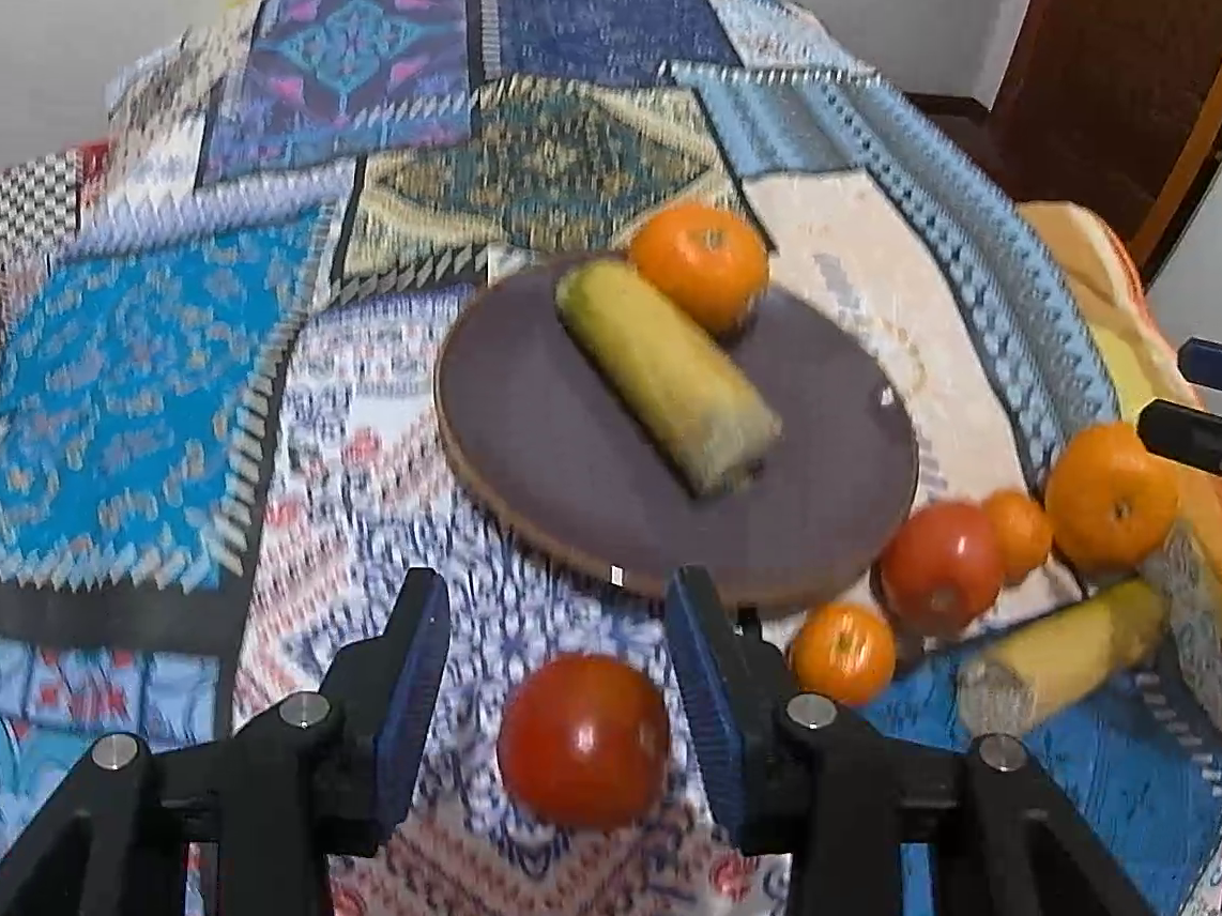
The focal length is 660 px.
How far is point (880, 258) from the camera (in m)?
0.328
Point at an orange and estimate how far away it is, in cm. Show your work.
Position in the image: (698, 262)
Endpoints: (654, 214), (756, 302)
Size in the image = √((756 − 654)² + (302 − 214)²) = 135 px
Physical size ≈ 5.9 cm
Depth = focal length × physical size / size in the image = 660 × 5.9 / 135 = 28.8 cm
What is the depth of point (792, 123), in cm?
42.1
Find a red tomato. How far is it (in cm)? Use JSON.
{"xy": [582, 741], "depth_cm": 14.0}
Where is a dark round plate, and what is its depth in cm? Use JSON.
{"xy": [560, 425], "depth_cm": 24.8}
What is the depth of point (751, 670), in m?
0.085
